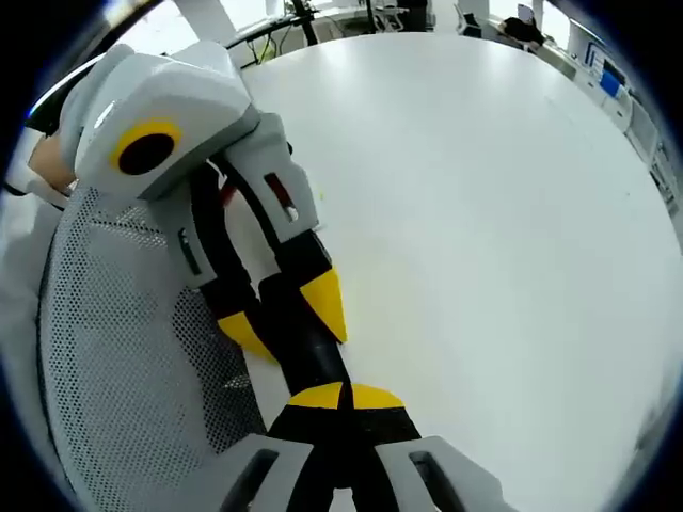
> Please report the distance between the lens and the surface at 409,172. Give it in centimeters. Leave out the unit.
17.1
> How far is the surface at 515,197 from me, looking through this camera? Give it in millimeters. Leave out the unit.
146
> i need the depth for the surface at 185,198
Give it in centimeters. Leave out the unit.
8.7
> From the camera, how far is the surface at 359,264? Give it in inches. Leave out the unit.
6.1
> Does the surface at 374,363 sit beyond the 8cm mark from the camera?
Yep
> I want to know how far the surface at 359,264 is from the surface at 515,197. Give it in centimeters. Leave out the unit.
15.3
